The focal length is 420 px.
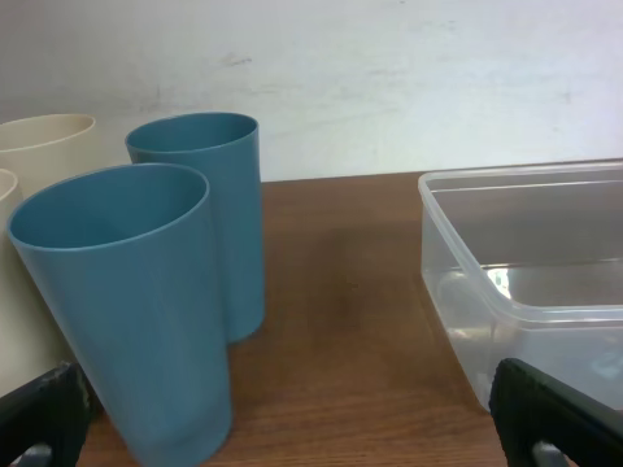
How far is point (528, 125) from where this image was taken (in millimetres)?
627

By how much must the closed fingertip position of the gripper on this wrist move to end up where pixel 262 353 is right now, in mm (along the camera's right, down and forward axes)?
(-34, 61, 236)

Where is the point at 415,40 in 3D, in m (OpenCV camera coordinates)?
(0.137, -0.255, 0.561)

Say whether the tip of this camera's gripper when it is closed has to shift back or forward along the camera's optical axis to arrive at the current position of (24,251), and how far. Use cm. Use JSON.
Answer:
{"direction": "forward", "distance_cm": 7.4}

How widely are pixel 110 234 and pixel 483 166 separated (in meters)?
0.569

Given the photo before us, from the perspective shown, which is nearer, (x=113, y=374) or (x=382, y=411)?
(x=113, y=374)

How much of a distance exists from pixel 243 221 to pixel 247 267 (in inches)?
1.61

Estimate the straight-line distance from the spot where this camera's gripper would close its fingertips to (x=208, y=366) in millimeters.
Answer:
145

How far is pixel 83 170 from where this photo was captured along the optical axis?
33.0 cm

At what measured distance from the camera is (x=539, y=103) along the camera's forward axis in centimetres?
61.2

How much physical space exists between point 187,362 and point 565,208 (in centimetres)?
34.9

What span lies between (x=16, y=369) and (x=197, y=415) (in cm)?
11.7

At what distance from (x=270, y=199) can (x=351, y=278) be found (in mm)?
211

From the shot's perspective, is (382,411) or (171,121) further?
(171,121)

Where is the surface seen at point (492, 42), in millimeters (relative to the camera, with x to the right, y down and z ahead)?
(240, -255, 567)

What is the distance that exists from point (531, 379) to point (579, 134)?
2.242 feet

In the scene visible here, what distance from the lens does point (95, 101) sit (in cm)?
57.2

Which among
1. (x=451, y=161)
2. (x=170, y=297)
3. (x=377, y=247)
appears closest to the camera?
(x=170, y=297)

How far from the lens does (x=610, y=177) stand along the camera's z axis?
0.370 metres

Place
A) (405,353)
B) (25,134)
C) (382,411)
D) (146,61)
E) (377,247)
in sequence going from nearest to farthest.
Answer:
(382,411) → (405,353) → (25,134) → (377,247) → (146,61)

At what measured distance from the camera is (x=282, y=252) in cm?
45.9

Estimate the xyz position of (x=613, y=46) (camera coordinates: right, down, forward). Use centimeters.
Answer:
(40.7, -25.3, 58.1)

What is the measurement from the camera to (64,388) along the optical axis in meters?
0.083

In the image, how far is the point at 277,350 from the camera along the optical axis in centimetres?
33.3

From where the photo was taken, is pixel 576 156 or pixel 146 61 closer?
pixel 146 61

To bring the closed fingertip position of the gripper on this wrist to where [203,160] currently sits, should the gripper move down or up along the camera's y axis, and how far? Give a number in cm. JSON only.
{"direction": "up", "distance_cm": 8.0}

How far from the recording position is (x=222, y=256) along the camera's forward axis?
29.5 cm
